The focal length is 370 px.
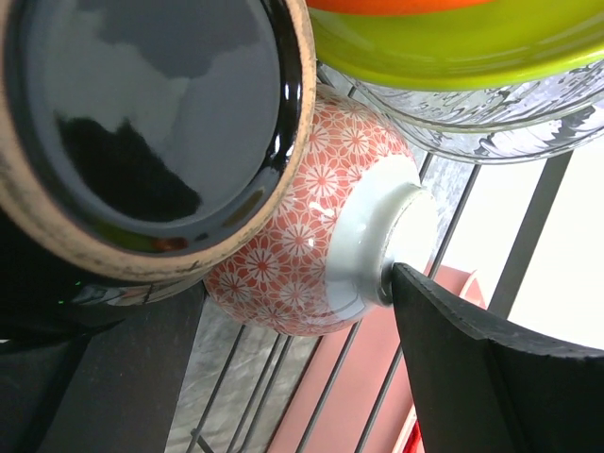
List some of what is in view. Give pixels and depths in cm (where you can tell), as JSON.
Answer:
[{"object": "red floral bowl", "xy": [302, 256], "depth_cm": 12.6}, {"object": "dark-glazed bowl", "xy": [142, 105]}, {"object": "clear glass dish", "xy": [491, 113]}, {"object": "green plate", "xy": [453, 48], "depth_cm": 10.0}]

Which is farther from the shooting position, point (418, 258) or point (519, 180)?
point (519, 180)

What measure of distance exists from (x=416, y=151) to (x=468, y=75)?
9.03 inches

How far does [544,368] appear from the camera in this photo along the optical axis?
0.169ft

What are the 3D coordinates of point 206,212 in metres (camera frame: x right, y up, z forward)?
(-0.017, 0.002, 0.062)

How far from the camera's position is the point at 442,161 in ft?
1.25

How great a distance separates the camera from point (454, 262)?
0.50 m

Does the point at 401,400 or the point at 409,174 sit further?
the point at 401,400

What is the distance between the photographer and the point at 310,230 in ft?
0.41

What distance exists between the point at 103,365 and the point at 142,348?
0.02m

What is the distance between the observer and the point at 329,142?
12.4 cm

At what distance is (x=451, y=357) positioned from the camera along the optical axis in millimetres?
86

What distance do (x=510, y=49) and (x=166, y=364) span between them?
130mm

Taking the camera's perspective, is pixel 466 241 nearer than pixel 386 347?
No

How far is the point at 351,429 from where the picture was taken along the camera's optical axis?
0.798 ft

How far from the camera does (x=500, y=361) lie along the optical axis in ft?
0.21

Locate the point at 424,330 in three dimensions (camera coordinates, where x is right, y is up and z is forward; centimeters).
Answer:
(3.3, -3.0, 10.5)

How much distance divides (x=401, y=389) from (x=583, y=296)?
320mm
